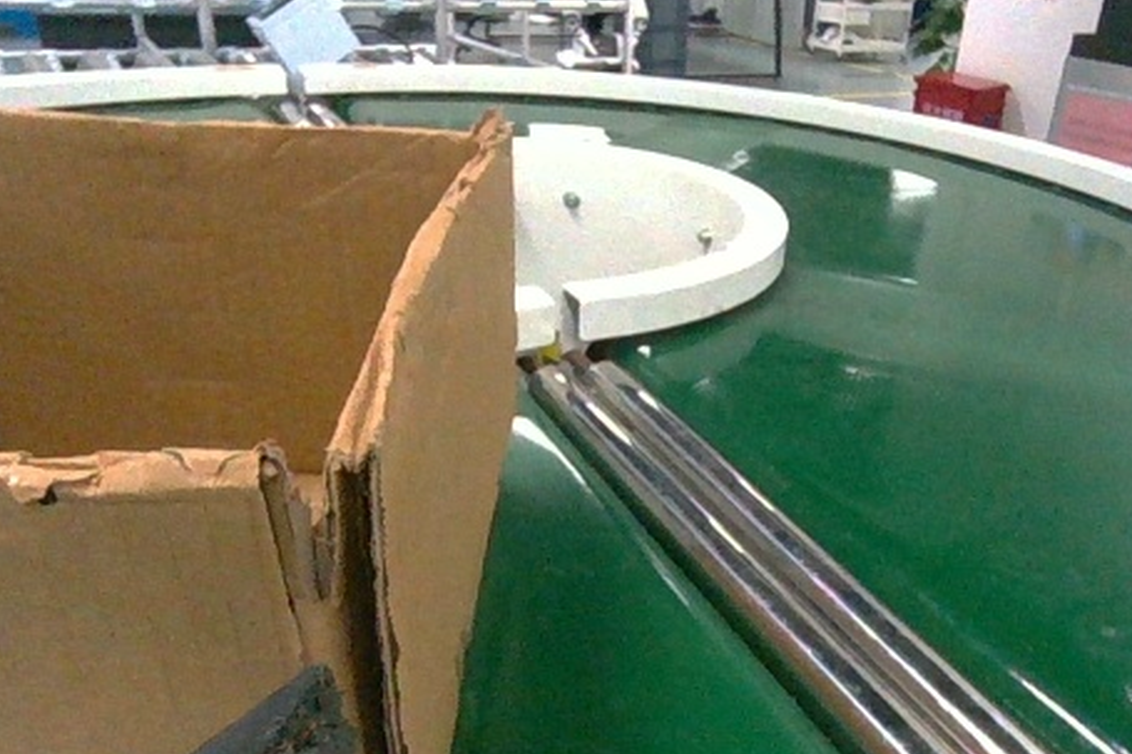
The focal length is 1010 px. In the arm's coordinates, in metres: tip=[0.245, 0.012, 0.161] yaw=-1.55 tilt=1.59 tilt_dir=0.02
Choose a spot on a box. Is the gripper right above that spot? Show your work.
Box: at (133, 610)
Spot straight below the gripper: below the picture
Offset right in the picture ≈ -0.107 m
Offset up in the picture ≈ 0.074 m
Picture right, in the arm's axes = (cos(yaw), sin(yaw)) = (cos(-1.55), sin(-1.55)) = (0.021, -1.000)
Picture up, in the arm's axes = (-sin(yaw), cos(yaw)) = (1.000, 0.021)
Move = offset right * picture right + offset up * picture up = -0.107 * (0.021, -1.000) + 0.074 * (1.000, 0.021) = (0.072, 0.109) m
New position = tip + move = (0.245, 0.012) + (0.072, 0.109) = (0.317, 0.121) m
Distance to move = sqrt(0.072^2 + 0.109^2) = 0.131 m
Lined up (within 0.02 m)? 0.131 >= 0.02, so no
